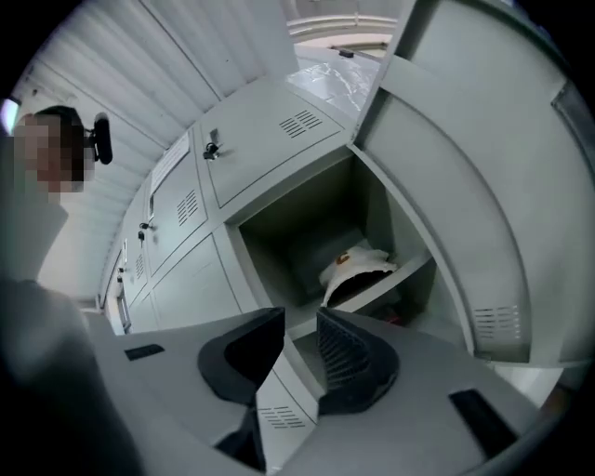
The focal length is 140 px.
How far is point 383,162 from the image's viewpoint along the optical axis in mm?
172

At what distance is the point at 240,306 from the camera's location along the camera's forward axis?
187 millimetres

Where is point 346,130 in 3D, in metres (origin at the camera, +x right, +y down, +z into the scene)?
(0.081, -0.184, 0.199)

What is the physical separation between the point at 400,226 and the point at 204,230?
394 mm

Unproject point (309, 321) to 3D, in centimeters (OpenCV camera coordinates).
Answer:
(1.7, 13.6, 21.1)

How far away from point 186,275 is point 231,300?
11.9cm

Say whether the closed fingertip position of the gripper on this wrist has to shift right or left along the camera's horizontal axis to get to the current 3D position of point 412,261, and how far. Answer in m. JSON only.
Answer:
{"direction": "right", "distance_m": 0.190}

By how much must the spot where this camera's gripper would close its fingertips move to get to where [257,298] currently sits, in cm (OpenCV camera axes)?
(-5.2, 3.4, 8.2)

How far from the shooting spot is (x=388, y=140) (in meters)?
0.148

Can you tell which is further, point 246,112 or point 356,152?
point 246,112

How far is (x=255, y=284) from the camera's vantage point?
7.89 inches

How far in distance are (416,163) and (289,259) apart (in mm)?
524

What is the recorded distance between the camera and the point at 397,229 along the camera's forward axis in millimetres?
285

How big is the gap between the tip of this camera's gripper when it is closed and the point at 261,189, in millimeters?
178

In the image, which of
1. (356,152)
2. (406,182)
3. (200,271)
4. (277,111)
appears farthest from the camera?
(277,111)

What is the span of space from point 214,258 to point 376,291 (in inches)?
10.55

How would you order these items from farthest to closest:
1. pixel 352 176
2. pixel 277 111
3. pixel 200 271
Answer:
pixel 352 176 > pixel 277 111 > pixel 200 271

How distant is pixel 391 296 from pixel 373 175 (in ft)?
1.526

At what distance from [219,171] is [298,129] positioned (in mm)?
175

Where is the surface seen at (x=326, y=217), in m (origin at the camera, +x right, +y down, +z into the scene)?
(0.114, -0.087, 0.565)

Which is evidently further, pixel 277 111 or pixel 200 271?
pixel 277 111

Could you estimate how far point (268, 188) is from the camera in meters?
0.211

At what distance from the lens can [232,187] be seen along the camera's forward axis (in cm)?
23.0

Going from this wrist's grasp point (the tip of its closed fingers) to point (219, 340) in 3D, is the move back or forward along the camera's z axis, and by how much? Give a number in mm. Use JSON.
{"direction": "back", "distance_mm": 53}

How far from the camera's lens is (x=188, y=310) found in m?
0.210

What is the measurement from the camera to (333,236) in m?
0.563

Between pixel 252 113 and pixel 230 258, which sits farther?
pixel 252 113
